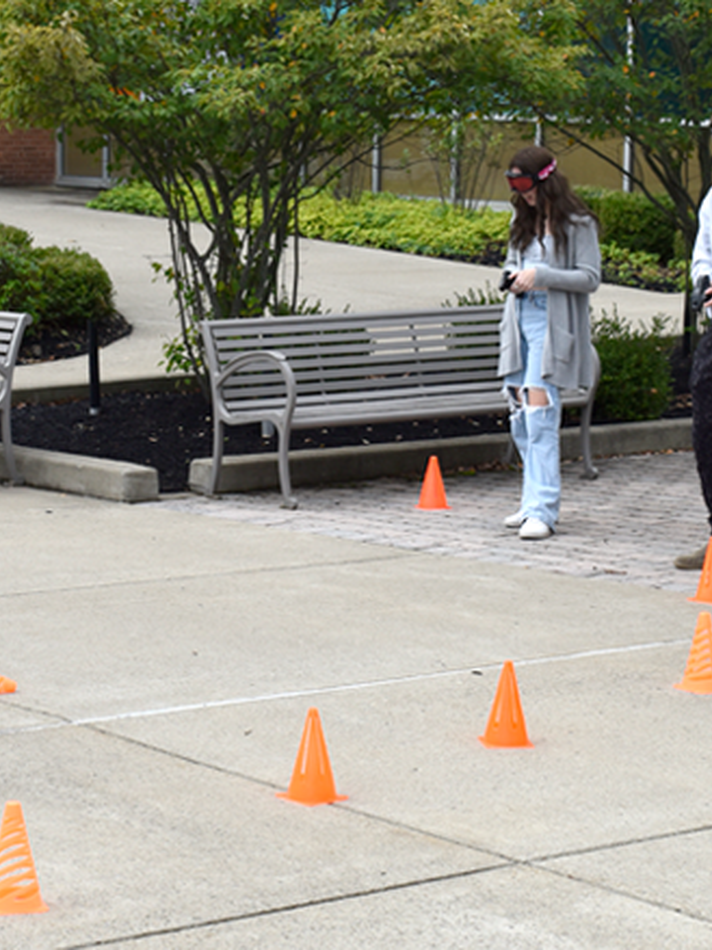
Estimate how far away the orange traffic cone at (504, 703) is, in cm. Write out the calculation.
Endpoints: (507, 660), (527, 748)
True size ≈ 26.8 cm
Size in pixels = √((527 − 507)² + (748 − 660)²) = 90 px
Focal length ≈ 1950 px
Distance = focal length × true size ÷ size in pixels = 1950 × 26.8 ÷ 90 = 580.7 cm
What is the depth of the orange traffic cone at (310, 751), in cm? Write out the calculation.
Endpoints: (311, 707), (311, 806)
True size ≈ 26.5 cm
Size in pixels = 806 − 707 = 99 px
Distance = focal length × true size ÷ size in pixels = 1950 × 26.5 ÷ 99 = 522.0 cm
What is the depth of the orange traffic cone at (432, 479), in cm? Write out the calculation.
Endpoints: (433, 455), (432, 510)
True size ≈ 28.8 cm
Size in pixels = √((433 − 432)² + (510 − 455)²) = 55 px
Distance = focal length × true size ÷ size in pixels = 1950 × 28.8 ÷ 55 = 1021.1 cm
